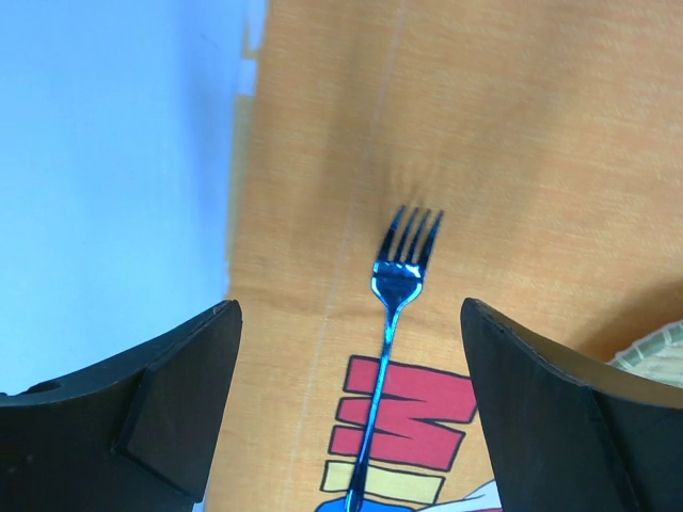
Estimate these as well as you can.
How far away from the viewer does the point at x=504, y=191 sit? No need to be exact. Reply in plain English. -> About 7 inches from the camera.
So how far away from us is the single blue fork at pixel x=406, y=257 in this picture? No need to be exact. Reply in plain English. -> Estimated at 7 inches.
Which is closer: the point at x=408, y=255, the point at x=387, y=441? Reply in plain English. -> Closer: the point at x=408, y=255
At what distance from the camera does the point at x=256, y=424 appear? No need to be exact. Reply in plain English. -> Maybe 9 inches.
Depth to the point at x=495, y=322, please. No need to be exact. Reply in plain English. -> It's roughly 5 inches from the lens.
What distance separates the point at x=289, y=285 from the camera? No need to be exact. Reply in plain English. -> Around 8 inches.
I'm wondering how far the point at x=256, y=424 is from the single blue fork at pixel x=406, y=257. No need to be exact. Reply in plain English. -> Roughly 5 inches in a straight line.
How far away from the viewer does the point at x=268, y=367 sit? No need to be exact. Reply in plain English. -> Somewhere near 9 inches.
